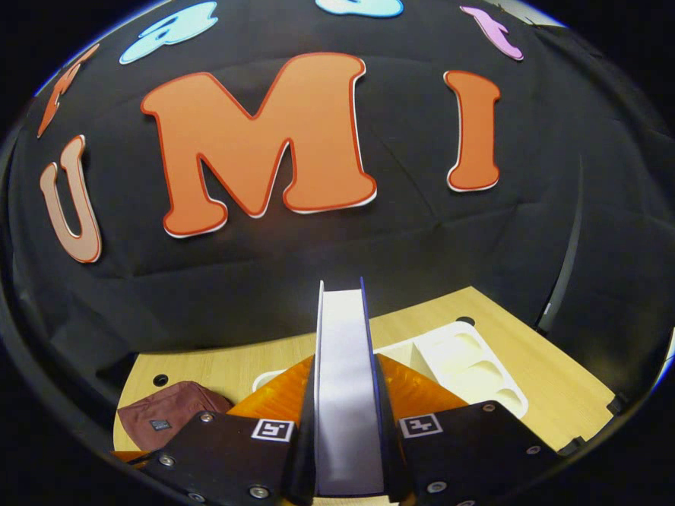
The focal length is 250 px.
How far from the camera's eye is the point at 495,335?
0.474m

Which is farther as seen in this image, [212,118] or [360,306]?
[212,118]

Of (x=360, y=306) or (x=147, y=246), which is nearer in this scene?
(x=360, y=306)

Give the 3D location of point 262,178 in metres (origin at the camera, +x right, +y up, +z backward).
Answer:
(-0.111, 0.125, -0.335)

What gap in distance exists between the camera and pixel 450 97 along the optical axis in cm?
32.1

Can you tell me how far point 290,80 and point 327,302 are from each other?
342mm

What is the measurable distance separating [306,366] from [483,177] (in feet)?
1.673

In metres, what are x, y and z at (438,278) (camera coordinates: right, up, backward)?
(0.249, -0.071, -0.559)

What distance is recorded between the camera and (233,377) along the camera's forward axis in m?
0.487

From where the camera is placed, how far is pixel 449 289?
60.1 centimetres

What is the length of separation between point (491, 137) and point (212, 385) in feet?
2.958

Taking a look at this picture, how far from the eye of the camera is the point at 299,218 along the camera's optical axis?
1.260 ft

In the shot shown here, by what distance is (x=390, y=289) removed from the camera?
53.6 cm

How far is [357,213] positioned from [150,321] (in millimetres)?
550

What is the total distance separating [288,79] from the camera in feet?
0.863

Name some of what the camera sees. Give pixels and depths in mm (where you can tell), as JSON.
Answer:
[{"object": "schoolbag", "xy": [171, 417]}, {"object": "book", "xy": [344, 398], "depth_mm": 100}]

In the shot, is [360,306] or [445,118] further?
[445,118]

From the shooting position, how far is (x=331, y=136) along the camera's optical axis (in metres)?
0.325
